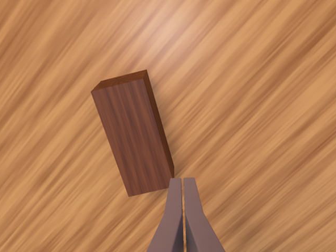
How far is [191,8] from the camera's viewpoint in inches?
6.74

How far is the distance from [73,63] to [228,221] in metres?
0.153

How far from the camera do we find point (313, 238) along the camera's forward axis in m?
0.229

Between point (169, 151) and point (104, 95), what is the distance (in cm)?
6.0

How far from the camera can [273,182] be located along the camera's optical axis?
0.211 metres

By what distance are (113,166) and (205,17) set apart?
0.367 feet

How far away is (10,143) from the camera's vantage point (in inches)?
7.96

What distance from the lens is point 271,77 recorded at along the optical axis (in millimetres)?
185

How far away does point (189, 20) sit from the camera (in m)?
0.174

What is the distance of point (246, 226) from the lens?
0.225 metres

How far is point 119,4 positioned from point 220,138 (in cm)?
10.2

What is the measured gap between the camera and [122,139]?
0.565 ft

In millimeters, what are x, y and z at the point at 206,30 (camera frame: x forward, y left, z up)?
(175, -23, 55)

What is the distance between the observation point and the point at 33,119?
196mm

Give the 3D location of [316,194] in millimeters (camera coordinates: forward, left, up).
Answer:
(215, -106, -49)

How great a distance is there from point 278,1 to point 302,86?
2.09 inches

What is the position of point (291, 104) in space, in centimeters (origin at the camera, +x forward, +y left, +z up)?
(19.1, -7.8, 1.4)
